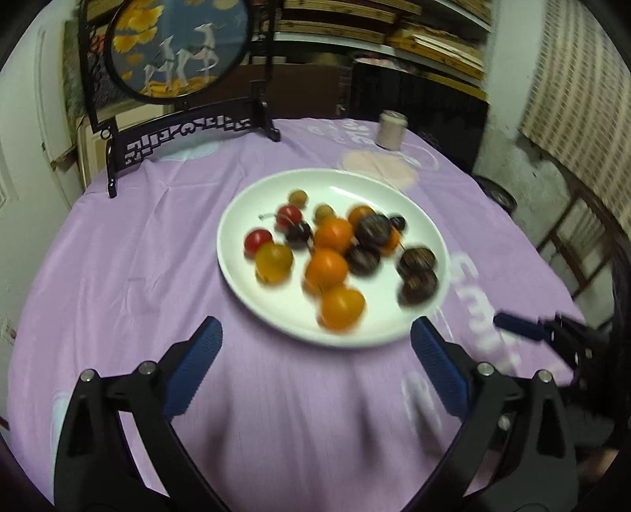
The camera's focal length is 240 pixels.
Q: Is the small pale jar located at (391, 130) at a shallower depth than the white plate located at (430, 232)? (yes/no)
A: no
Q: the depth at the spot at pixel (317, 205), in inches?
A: 12.8 inches, roughly.
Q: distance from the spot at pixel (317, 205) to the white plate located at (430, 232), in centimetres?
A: Roughly 15.4 centimetres in a straight line.
